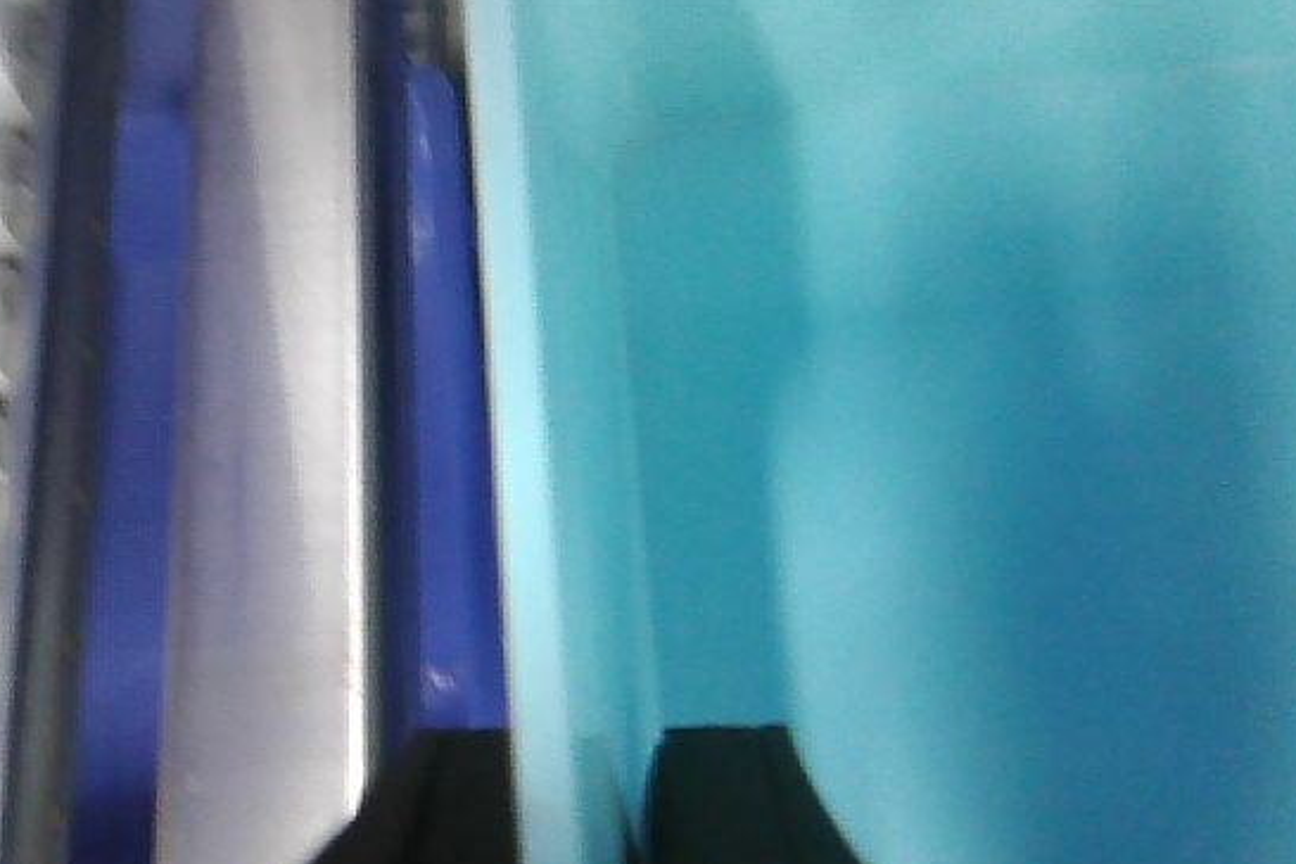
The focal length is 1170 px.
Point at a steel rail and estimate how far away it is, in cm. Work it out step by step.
Position in the image: (264, 426)
Edge pixels: (184, 455), (364, 464)
Span in pixels = sqrt((364 - 184)**2 + (464 - 455)**2) = 180 px
Real span ~ 3.4 cm
Depth = focal length * real span / span in pixels = 1170 * 3.4 / 180 = 22.1 cm
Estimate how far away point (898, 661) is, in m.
0.202
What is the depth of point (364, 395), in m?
0.231
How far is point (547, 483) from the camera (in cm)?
11.0
